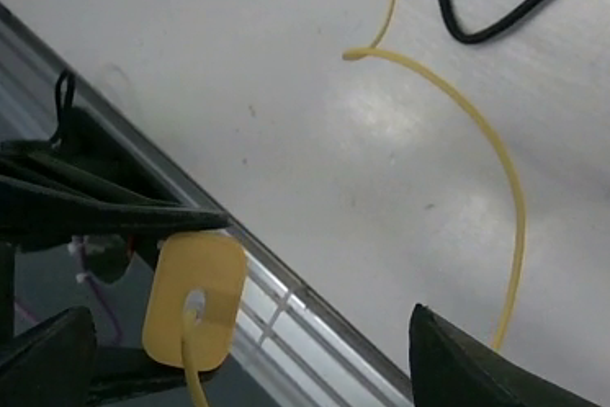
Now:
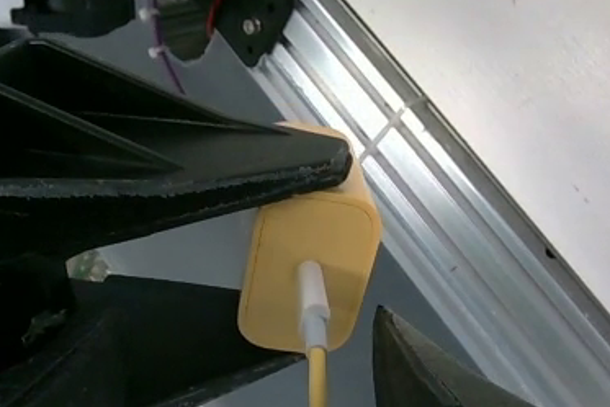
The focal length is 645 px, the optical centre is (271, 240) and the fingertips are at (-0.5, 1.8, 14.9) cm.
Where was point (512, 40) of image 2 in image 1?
[357, 231]
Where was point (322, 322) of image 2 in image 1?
[206, 340]
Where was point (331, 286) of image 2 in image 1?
[212, 306]
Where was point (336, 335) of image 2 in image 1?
[216, 352]
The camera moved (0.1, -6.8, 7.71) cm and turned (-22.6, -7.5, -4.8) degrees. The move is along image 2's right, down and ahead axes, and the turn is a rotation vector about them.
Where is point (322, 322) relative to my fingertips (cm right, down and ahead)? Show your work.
Match in image 1: (206, 340)
Lens distortion: small
With the camera's turn undone = (206, 340) rotated by (22.6, 7.5, 4.8) degrees = (294, 79)
Parallax in y = 79 − 322 = -243 px
Pixels from centre = 79 − 240 = -161 px
Depth = (focal length × move down − pixels from centre × move ahead) / parallax = (645 × (-6.8) − (-161) × 7.71) / (-243) = (-4386 − (-1241.31)) / (-243) = -3144.69 / (-243) = 12.9 cm
Right of the camera = (x − centre x) × depth / focal length = (322 − 271) × 12.9 / 645 = 1.0 cm
Down from the camera = (y − centre y) × depth / focal length = (322 − 240) × 12.9 / 645 = 1.6 cm
From the fingertips = (right, down, depth) − fingertips = (1.0, 1.6, 12.9) − (-0.5, 1.8, 14.9) = (1.5, -0.2, -2.0) cm
Between the fingers? maybe
